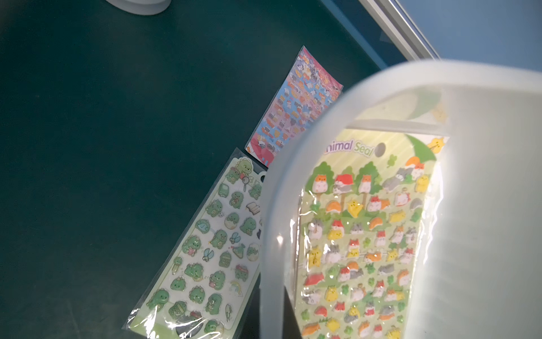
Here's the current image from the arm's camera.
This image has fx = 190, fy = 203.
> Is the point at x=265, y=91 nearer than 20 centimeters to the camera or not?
No
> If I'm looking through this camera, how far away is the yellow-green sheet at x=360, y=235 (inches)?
Relative to the camera, the yellow-green sheet at x=360, y=235 sits at a depth of 4.8 inches.
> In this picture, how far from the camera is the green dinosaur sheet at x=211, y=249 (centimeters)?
The green dinosaur sheet at x=211, y=249 is at a depth of 20.9 centimeters.
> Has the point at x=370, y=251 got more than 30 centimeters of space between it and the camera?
No
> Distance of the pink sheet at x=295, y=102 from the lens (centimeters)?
The estimated depth of the pink sheet at x=295, y=102 from the camera is 29.5 centimeters.
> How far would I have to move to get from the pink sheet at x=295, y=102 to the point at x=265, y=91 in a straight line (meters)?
From the pink sheet at x=295, y=102 to the point at x=265, y=91 it is 0.052 meters.
